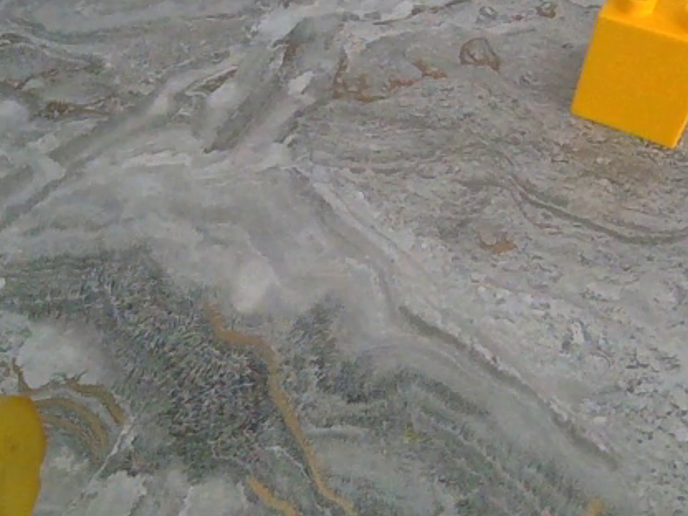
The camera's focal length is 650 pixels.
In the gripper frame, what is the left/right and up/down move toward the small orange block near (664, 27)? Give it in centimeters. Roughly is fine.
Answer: Go 8 centimeters right and 4 centimeters up.
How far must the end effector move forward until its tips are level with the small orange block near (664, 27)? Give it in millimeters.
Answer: Something like 101 millimeters.
